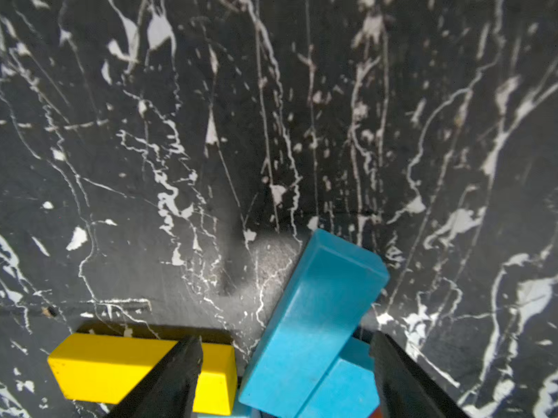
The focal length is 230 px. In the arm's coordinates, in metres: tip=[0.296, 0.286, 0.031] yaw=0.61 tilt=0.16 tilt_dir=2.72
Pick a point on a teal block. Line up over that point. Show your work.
Teal block: at (310, 318)
Where the gripper would land: (291, 337)
Error right in the image ~ 0.008 m
Error up in the image ~ 0.009 m
Image right, in the arm's axes = (cos(yaw), sin(yaw)) = (cos(0.61), sin(0.61)) = (0.820, 0.573)
Image up, in the arm's axes = (-sin(yaw), cos(yaw)) = (-0.573, 0.820)
Move = error right * image right + error up * image up = 0.008 * (0.820, 0.573) + 0.009 * (-0.573, 0.820) = (0.001, 0.012) m
Goal = tip + move = (0.296, 0.286) + (0.001, 0.012) = (0.297, 0.298) m
Length of the move = sqrt(0.001**2 + 0.012**2) = 0.012 m
Already lined up (within 0.02 m)? 0.012 < 0.02, so yes
